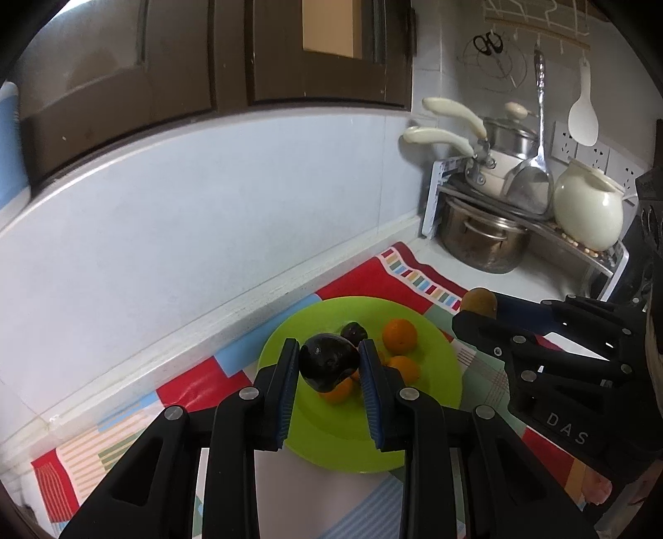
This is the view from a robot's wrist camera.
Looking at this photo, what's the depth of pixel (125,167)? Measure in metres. That's 0.13 m.
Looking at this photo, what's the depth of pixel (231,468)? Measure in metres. That's 0.04 m.
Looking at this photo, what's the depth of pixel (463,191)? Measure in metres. That's 0.38 m.
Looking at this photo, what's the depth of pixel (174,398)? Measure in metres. That's 0.22 m.
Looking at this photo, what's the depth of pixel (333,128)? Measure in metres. That's 0.26 m.
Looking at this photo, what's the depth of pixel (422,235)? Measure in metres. That's 0.51 m.
